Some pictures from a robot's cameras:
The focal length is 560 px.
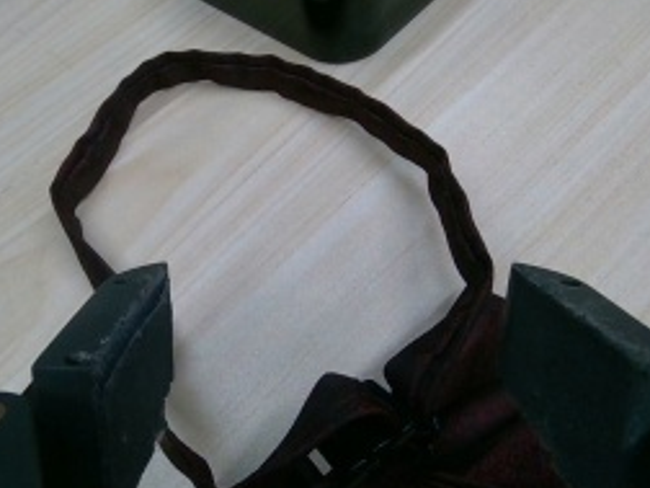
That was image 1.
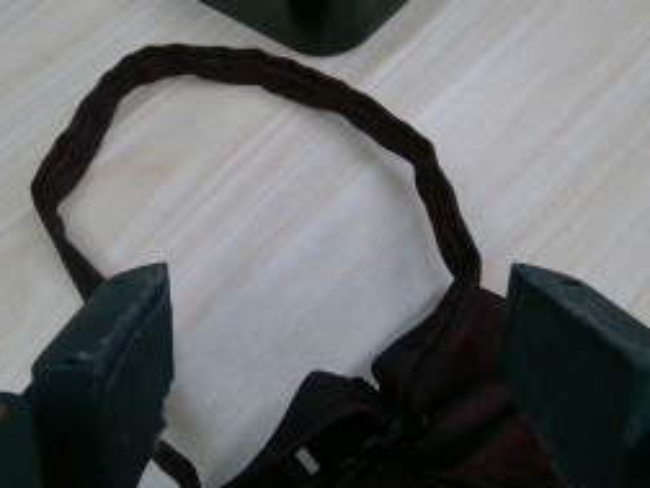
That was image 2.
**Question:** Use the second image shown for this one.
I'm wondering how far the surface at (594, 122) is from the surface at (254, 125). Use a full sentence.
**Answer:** Measured in 3D, the distance from the surface at (254, 125) to the surface at (594, 122) is 107 mm.

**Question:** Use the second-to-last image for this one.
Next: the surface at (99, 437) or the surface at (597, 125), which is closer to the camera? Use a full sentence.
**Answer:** Out of the surface at (99, 437) and the surface at (597, 125), closest to the camera is the surface at (99, 437).

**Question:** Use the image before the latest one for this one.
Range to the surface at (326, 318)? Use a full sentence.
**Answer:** The z-distance from the camera to the surface at (326, 318) is 157 mm.

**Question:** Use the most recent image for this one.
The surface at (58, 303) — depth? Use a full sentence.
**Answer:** The surface at (58, 303) has a depth from the camera of 162 mm.

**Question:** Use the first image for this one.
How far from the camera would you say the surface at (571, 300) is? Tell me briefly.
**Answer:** The scene depth at the surface at (571, 300) is 84 mm.

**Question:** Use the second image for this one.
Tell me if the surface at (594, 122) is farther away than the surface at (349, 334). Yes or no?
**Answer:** Yes

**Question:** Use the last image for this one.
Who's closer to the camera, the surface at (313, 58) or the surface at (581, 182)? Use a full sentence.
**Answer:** Looking at the surface at (313, 58) and the surface at (581, 182), what sits nearer the lens is the surface at (581, 182).

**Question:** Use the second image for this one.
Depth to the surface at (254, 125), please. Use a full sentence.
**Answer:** Seen from the camera, the surface at (254, 125) lies at a depth of 190 mm.

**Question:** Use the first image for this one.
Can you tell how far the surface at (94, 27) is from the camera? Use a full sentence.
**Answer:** The camera sees the surface at (94, 27) at a depth of 232 mm.

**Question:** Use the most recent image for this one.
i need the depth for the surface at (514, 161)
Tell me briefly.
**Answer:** The surface at (514, 161) sits 174 mm from the camera.

